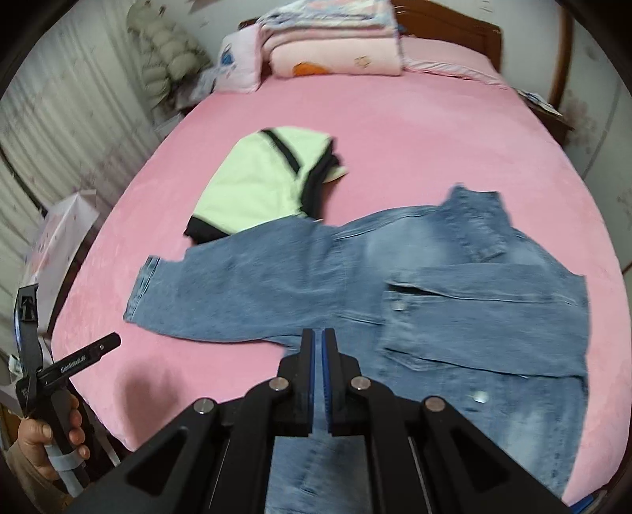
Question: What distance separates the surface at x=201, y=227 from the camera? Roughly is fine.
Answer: 42 cm

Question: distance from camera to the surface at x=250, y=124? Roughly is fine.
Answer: 70 cm

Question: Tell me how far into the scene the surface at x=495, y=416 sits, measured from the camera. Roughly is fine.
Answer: 23 cm

